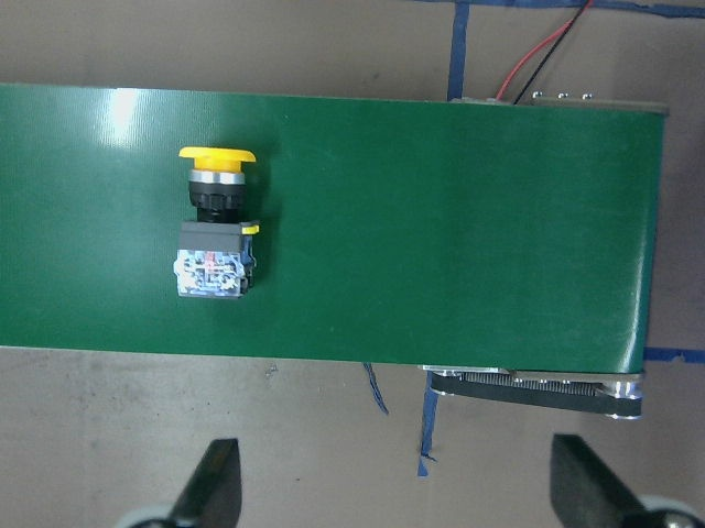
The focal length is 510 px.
The z-distance from the camera to point 143,292 is 11.7 in.
The distance separating point 181,488 and point 116,41 is roughly 12.8 in.
Relative to the camera, point 675,443 sits at a depth of 15.0 in.
Looking through the camera, point 181,488 is about 15.0 in away.
Along the optical axis, point 613,447 is offset behind point 307,209 by 3.4 in.
Along the camera's viewing axis, point 266,502 is 15.0 in out.
Point 116,41 is at a depth of 13.8 in.
As the crow flies, point 675,443 to point 143,292 is 15.3 in.
